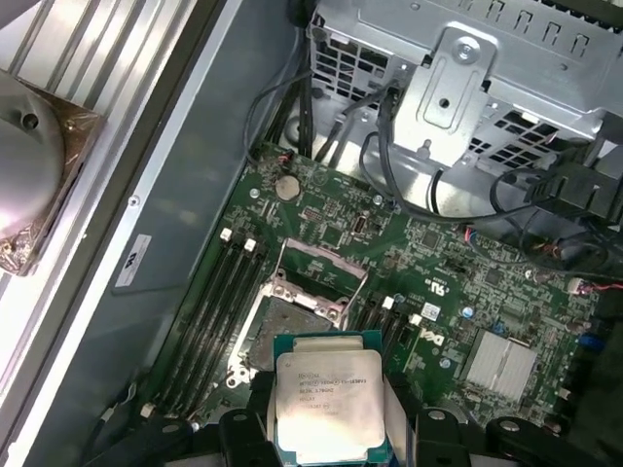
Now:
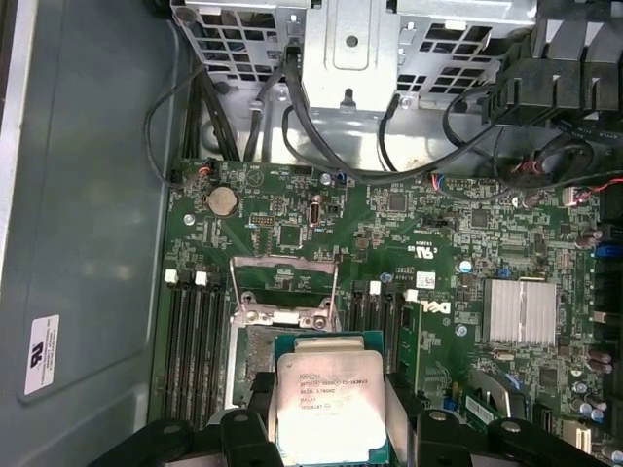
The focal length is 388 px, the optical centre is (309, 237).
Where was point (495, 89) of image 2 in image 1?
[545, 176]
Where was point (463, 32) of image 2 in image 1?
[535, 125]
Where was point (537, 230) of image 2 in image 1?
[538, 303]
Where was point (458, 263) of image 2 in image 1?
[463, 307]
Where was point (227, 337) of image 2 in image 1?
[252, 299]
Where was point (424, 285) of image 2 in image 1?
[428, 315]
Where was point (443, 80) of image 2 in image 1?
[504, 153]
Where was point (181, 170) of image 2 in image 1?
[262, 151]
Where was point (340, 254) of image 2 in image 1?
[367, 265]
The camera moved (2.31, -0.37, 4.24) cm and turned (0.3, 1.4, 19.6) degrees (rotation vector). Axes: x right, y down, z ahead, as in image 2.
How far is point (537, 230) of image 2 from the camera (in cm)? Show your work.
Match in image 1: (538, 303)
Lens distortion: small
Without the rotation = (538, 303) rotated by (-0.3, -1.4, -19.6) degrees = (535, 226)
Parallax in y = 226 - 230 = -4 px, too small to triangulate
Depth by eye ~ 26.9 cm
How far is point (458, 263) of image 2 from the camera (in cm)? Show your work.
Match in image 1: (463, 307)
Lens distortion: small
Without the rotation = (463, 307) rotated by (-0.3, -1.4, -19.6) degrees = (467, 255)
Parallax in x = 467 - 458 = 9 px, too small to triangulate
Depth by eye ~ 26.7 cm
